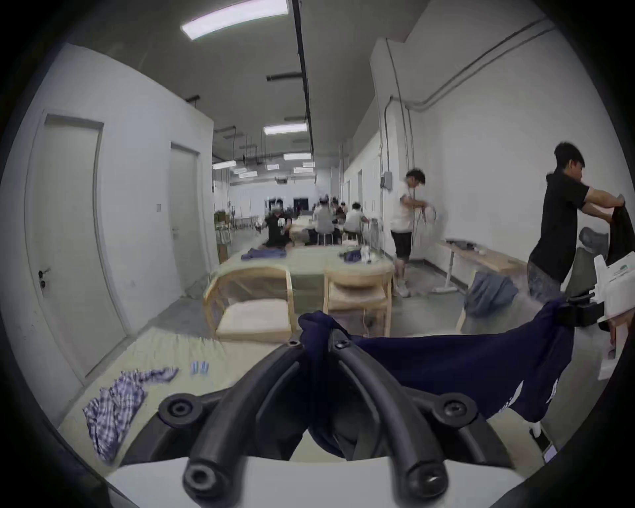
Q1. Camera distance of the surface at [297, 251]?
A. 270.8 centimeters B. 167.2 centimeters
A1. A

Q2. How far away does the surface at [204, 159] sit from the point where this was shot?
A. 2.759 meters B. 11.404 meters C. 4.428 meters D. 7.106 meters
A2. A

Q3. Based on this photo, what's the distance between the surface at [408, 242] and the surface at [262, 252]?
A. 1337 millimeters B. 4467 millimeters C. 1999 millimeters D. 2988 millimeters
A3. C

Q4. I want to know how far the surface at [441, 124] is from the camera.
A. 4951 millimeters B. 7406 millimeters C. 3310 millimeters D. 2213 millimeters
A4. D

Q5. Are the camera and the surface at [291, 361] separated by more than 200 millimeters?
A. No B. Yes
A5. A

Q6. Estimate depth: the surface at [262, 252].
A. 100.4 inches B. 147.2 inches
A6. A

